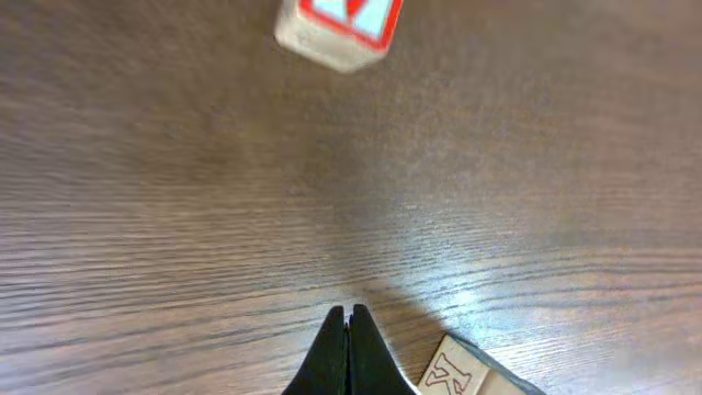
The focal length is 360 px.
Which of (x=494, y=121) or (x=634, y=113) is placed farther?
(x=634, y=113)

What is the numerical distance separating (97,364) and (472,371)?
146 millimetres

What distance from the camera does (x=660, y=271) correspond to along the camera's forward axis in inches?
9.47

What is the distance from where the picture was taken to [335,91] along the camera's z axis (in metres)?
0.137

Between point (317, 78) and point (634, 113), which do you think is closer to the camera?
point (317, 78)

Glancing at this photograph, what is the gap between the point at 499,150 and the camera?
0.565 feet

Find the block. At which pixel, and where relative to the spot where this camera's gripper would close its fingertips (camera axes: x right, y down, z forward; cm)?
[461, 373], offset (5.1, 4.5, 6.5)

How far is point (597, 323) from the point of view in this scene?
221mm

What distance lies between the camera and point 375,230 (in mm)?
152

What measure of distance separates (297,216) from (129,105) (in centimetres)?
6.7

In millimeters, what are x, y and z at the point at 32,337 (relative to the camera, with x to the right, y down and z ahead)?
(-100, 43, 110)

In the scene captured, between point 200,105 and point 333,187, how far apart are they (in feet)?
0.184

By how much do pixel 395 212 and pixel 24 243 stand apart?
0.418 feet

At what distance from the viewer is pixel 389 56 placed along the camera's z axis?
14.4cm

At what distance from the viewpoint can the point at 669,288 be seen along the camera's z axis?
0.248 meters

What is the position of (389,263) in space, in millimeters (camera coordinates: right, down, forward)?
(17, 29, 157)

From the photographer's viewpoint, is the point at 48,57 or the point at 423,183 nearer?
the point at 48,57

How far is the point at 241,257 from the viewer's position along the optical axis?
0.433ft
